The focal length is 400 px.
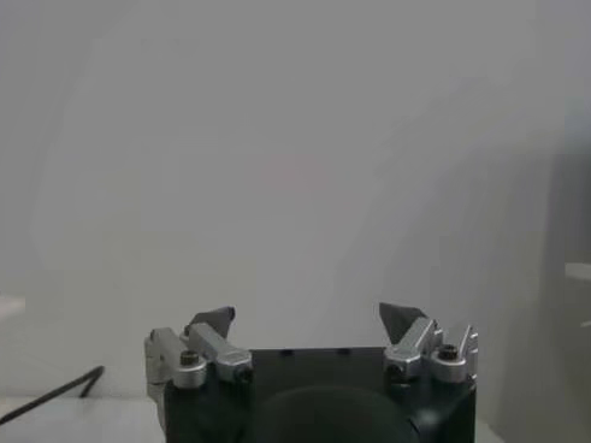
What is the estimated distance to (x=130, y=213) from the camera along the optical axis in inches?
20.10

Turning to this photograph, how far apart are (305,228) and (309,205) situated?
31 millimetres

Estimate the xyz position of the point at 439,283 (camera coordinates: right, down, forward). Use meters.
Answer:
(0.203, 0.087, 0.555)

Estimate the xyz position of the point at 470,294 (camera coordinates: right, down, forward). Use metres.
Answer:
(0.249, 0.104, 0.560)

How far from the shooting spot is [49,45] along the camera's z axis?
0.497 metres

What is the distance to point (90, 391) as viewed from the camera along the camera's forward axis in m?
0.504

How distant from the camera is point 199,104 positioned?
51.7 centimetres

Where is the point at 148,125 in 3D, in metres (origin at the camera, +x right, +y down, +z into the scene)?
(-0.189, -0.123, 0.511)

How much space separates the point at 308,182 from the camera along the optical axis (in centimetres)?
53.3

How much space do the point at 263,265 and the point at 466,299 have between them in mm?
293

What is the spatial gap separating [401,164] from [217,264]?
0.284m

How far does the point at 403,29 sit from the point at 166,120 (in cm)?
34.5

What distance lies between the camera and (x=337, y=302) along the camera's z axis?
539 mm

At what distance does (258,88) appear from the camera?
52.5cm

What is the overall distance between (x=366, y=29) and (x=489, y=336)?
1.526 ft

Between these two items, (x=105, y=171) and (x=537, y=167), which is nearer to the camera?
(x=105, y=171)

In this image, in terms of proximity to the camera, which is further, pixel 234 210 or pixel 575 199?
pixel 575 199

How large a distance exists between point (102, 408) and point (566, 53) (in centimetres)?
79.8

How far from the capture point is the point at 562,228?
57.7 centimetres

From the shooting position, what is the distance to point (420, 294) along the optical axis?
1.813 feet
